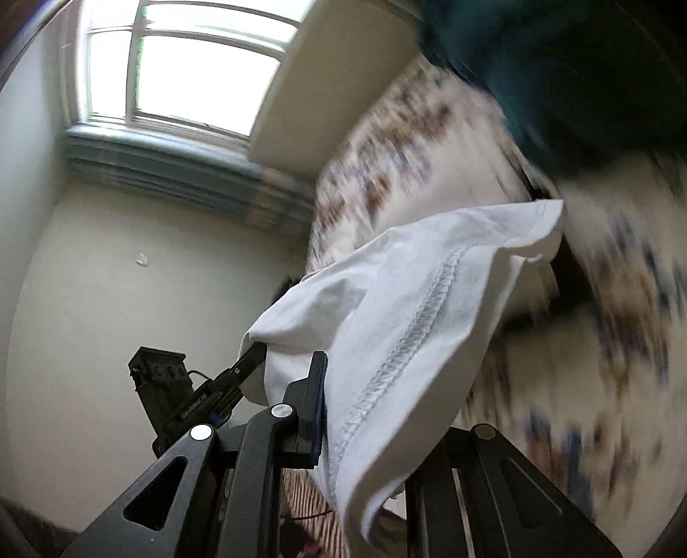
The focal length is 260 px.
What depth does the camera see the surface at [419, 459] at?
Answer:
The depth of the surface at [419, 459] is 6 centimetres.
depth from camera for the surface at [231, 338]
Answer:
From where the picture was taken, the surface at [231, 338] is about 182 centimetres away.
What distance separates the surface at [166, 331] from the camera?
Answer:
Seen from the camera, the surface at [166, 331] lies at a depth of 155 centimetres.
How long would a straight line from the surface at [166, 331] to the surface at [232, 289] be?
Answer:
Between the surface at [166, 331] and the surface at [232, 289], the distance is 62 centimetres.
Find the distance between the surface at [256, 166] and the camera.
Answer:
The camera is separated from the surface at [256, 166] by 158 centimetres.
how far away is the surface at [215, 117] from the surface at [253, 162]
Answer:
The estimated distance from the surface at [215, 117] to the surface at [253, 162] is 48 centimetres.
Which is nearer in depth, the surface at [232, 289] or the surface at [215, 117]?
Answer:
Out of the surface at [232, 289] and the surface at [215, 117], closest to the camera is the surface at [215, 117].
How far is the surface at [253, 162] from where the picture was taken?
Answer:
The range from the camera to the surface at [253, 162] is 153 centimetres.
